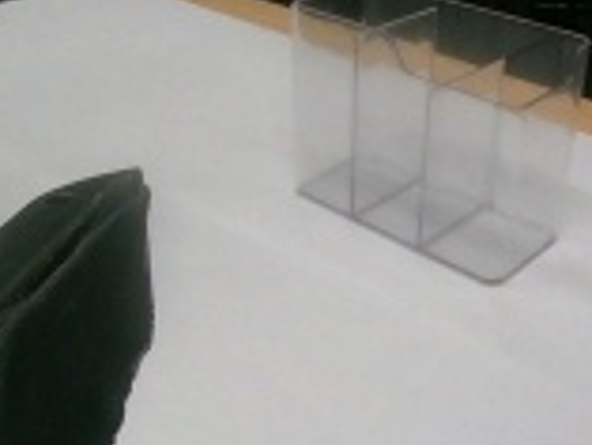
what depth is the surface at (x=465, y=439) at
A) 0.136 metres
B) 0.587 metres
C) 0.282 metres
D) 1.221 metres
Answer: C
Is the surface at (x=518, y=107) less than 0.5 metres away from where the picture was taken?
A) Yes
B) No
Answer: A
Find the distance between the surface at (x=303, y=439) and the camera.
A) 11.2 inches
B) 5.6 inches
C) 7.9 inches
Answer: A
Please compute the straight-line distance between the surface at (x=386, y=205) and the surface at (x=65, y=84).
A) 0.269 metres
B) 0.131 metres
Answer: A
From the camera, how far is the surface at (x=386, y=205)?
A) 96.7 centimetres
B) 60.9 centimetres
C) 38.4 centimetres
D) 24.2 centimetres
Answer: C
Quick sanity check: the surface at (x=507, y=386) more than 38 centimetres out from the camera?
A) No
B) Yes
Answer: A
